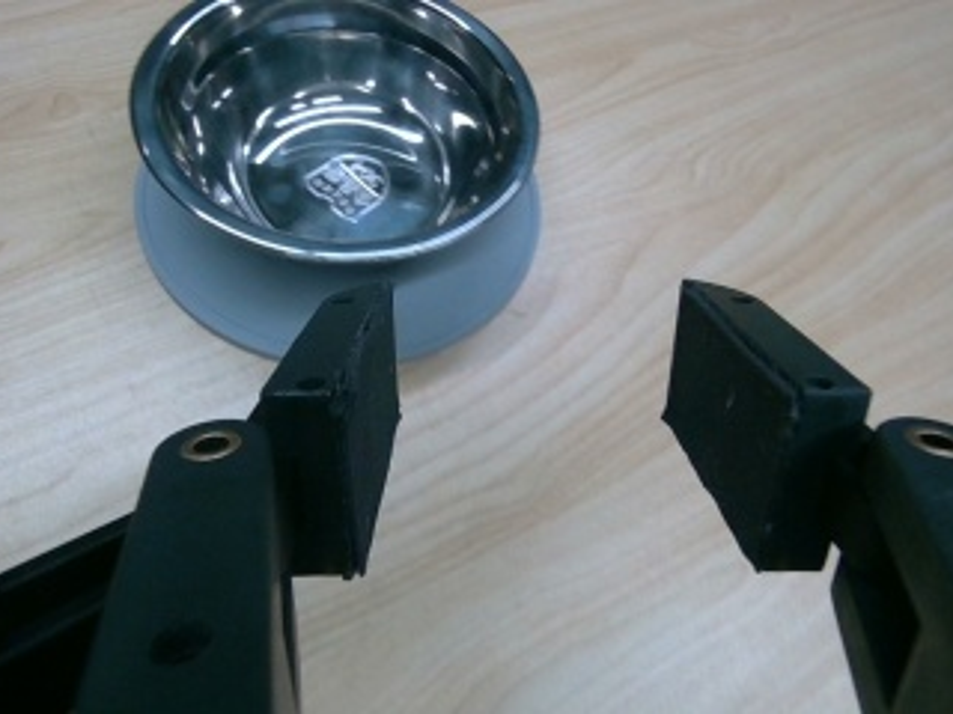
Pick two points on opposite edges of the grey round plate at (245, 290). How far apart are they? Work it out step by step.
Physical size ≈ 14.3 cm
Edges: (151, 262), (529, 270)
Apparent size = √((529 - 151)² + (270 - 262)²) = 378 px
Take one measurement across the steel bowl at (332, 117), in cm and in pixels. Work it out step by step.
Physical size ≈ 13.1 cm
Edges: (135, 132), (537, 132)
Apparent size = 537 - 135 = 402 px
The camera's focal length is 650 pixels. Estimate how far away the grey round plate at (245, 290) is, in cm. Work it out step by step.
Depth = focal length × physical size / apparent size = 650 × 14.3 / 378 = 24.6 cm
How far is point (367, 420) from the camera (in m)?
0.092
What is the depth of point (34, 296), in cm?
22.5
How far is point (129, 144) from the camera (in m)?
0.260
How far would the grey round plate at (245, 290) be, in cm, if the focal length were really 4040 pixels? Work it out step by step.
Depth = focal length × physical size / apparent size = 4040 × 14.3 / 378 = 152.8 cm
